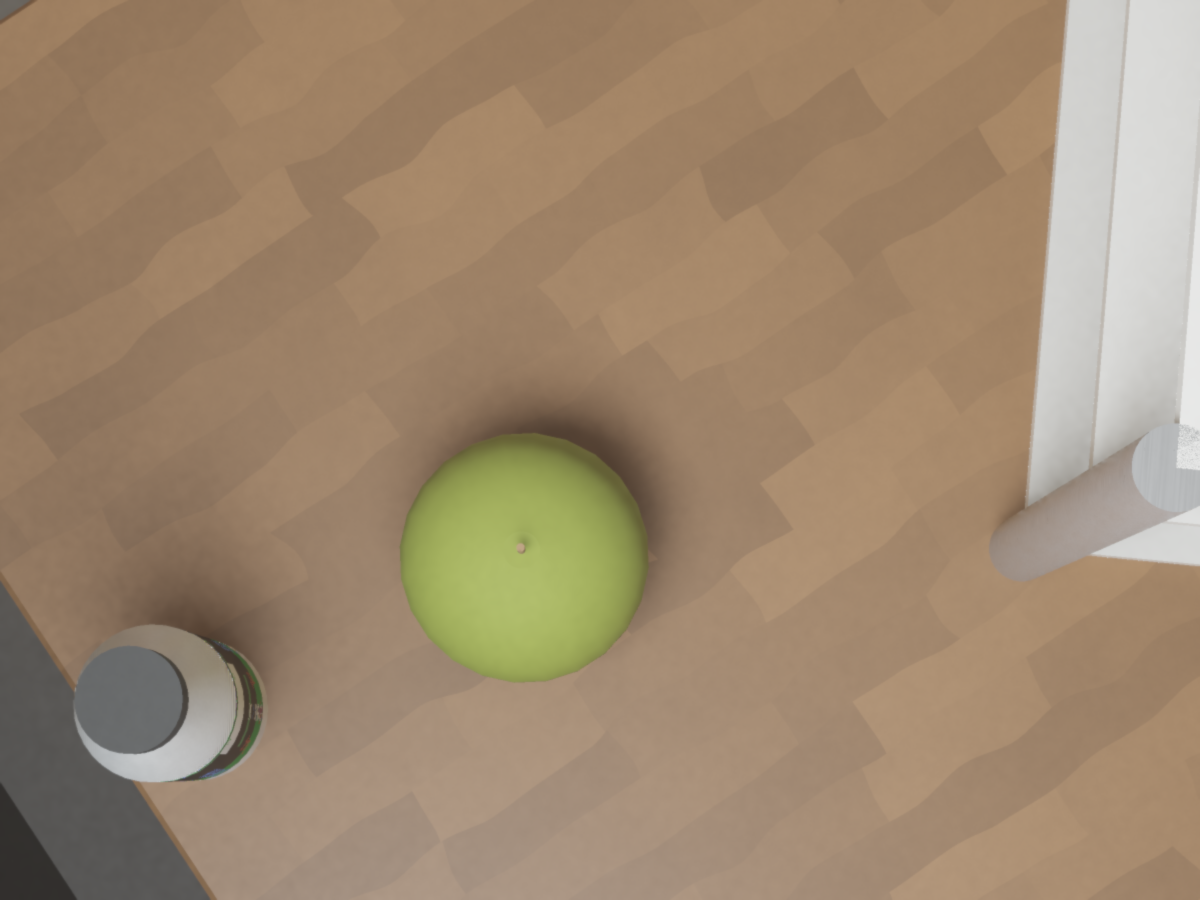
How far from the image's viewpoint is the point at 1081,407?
98.9 centimetres

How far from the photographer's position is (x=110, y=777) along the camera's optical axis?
166.1cm

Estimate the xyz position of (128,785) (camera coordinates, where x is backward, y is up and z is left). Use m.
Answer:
(-1.660, -0.183, 0.257)

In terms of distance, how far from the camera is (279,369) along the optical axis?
39.30 inches

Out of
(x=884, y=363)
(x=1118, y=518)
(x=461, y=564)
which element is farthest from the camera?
(x=884, y=363)

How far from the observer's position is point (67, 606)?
99.0 cm

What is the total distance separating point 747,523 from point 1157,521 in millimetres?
259

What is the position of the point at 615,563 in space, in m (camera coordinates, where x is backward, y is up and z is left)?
(-0.930, -0.035, -0.005)

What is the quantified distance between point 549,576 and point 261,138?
19.2cm

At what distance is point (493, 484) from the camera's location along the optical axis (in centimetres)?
92.7

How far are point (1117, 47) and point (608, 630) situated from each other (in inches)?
10.24

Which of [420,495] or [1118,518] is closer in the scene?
[1118,518]

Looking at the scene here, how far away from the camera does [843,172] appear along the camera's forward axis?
1.005 meters

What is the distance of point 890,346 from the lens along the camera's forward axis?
999 millimetres

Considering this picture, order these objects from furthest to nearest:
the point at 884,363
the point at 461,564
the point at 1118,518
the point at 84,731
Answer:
the point at 884,363 → the point at 461,564 → the point at 84,731 → the point at 1118,518

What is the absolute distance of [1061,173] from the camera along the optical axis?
997mm

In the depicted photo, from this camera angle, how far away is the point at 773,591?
990 millimetres

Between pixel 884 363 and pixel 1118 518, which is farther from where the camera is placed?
pixel 884 363

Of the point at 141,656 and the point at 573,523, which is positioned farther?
the point at 573,523

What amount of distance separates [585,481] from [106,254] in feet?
0.616

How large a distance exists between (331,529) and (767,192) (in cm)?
18.1

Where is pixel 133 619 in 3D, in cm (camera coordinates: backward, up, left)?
(-99.0, -5.5, 15.2)

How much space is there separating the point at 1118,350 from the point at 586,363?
0.675ft
